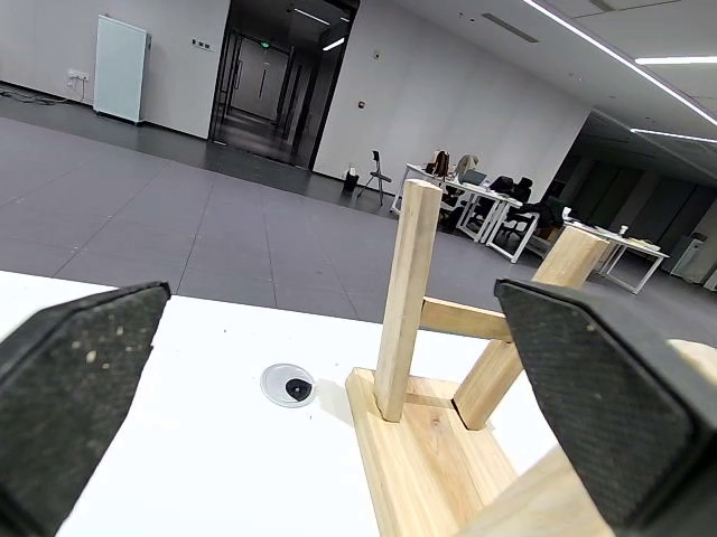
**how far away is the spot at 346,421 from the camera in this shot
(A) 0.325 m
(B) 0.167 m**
A

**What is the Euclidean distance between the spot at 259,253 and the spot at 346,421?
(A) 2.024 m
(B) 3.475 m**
A

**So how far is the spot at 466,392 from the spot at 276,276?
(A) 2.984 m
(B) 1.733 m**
B

